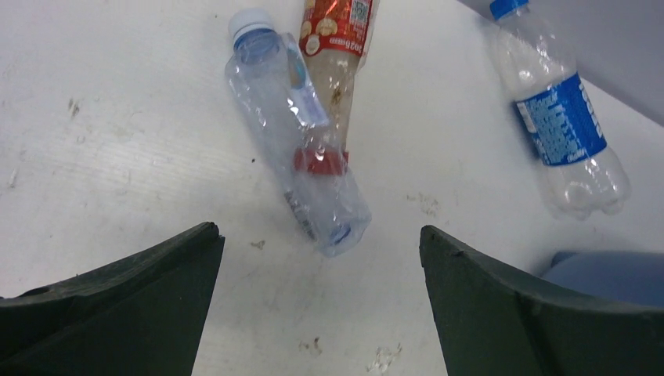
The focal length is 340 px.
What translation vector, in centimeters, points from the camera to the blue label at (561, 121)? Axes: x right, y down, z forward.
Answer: (21.3, -6.5, 30.9)
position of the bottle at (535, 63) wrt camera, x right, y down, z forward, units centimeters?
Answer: (19.8, -12.4, 32.2)
